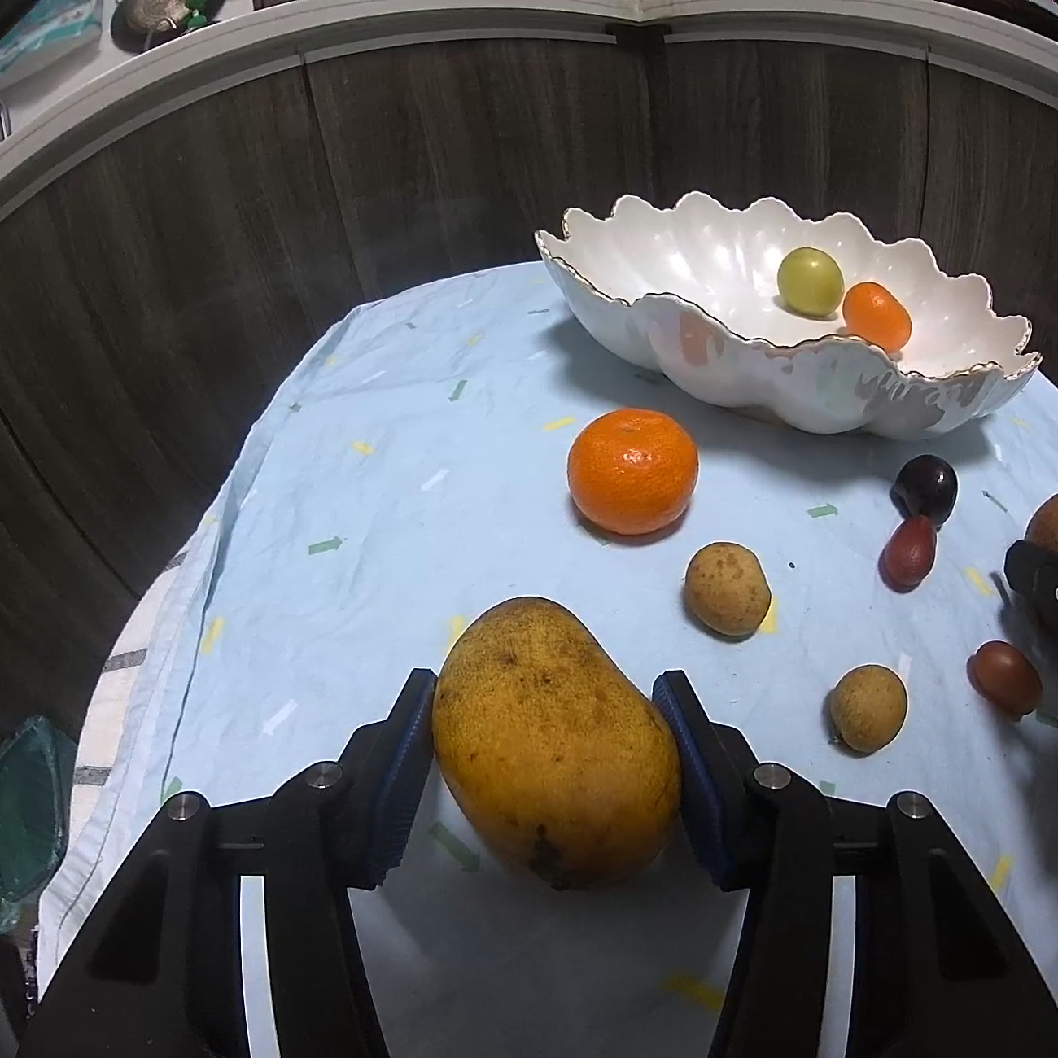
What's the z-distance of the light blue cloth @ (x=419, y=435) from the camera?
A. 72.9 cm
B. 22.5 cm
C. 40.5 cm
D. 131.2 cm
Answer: B.
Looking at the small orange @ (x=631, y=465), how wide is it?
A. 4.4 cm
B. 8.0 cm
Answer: A.
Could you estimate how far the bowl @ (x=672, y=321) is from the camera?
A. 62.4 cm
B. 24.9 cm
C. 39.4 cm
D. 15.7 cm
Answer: D.
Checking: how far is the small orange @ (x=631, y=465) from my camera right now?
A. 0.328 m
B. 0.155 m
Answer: B.
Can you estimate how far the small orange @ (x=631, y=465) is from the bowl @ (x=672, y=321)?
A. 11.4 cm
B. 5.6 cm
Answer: B.
